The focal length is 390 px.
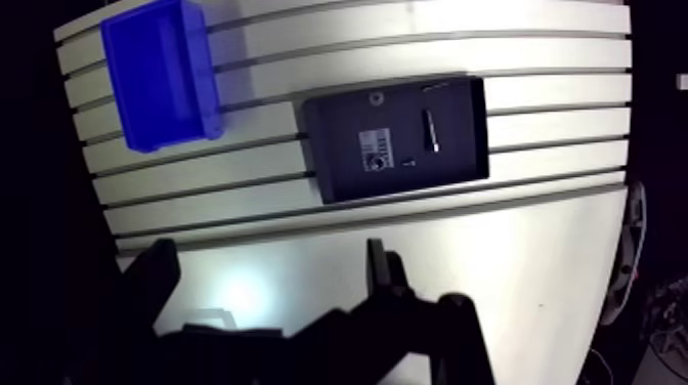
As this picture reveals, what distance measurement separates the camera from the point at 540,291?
561mm

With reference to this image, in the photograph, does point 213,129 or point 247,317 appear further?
point 247,317

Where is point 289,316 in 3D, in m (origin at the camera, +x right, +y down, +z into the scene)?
(-0.076, 0.170, 0.569)

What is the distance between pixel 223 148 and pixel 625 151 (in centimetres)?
57.8

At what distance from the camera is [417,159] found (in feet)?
1.559

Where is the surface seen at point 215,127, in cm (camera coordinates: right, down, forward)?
(-14.0, -8.5, 42.0)

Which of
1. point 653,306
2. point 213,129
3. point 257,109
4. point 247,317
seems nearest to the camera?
point 213,129

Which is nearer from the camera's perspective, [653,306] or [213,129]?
[213,129]

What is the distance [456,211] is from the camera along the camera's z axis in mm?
510

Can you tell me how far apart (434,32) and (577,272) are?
43.7 centimetres

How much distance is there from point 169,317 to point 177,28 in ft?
1.428

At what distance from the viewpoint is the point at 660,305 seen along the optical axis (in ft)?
5.543

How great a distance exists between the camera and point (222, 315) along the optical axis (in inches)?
22.34

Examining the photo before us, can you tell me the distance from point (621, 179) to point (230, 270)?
1.987 feet

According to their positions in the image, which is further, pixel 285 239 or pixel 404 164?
pixel 285 239

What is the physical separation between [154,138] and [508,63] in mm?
443

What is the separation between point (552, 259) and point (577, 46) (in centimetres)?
31.6

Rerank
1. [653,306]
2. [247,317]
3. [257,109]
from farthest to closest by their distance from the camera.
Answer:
1. [653,306]
2. [247,317]
3. [257,109]

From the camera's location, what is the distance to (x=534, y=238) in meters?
0.520

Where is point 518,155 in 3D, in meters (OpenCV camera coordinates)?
(0.237, -0.064, 0.480)

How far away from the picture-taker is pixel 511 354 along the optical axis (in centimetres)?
61.7

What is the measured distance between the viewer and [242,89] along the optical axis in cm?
44.6

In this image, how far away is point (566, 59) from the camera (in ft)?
1.398
